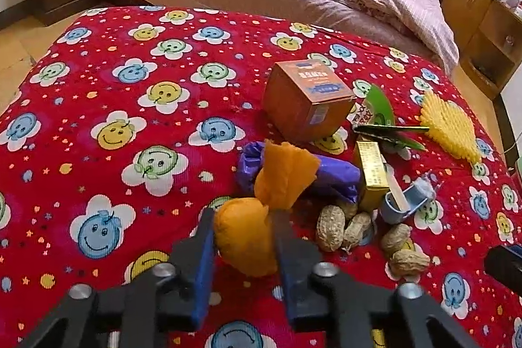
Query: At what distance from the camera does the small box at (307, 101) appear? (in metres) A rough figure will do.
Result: 0.18 metres.
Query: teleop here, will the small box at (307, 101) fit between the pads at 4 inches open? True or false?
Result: true
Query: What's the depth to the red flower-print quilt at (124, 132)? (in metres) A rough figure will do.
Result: 0.19 metres, roughly.
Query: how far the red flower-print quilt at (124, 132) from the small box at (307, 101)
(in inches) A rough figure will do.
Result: 5 inches or so.
